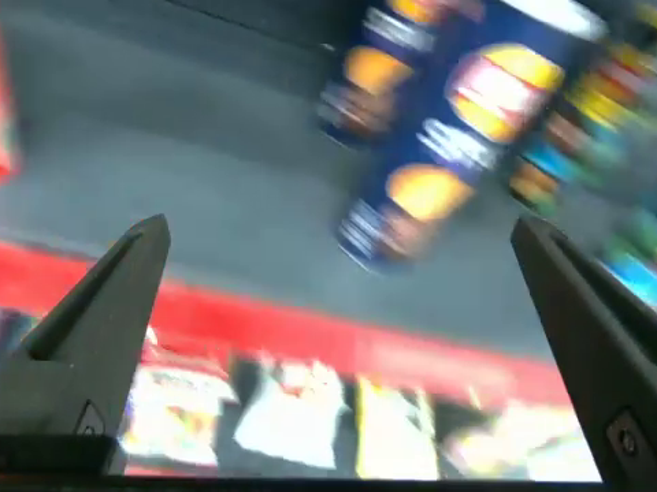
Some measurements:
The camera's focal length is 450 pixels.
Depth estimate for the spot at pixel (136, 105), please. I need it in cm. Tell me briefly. Maybe 39.5 cm.
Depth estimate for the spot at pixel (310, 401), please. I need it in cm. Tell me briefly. Maybe 71.0 cm.
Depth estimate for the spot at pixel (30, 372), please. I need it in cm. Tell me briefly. Maybe 7.0 cm.
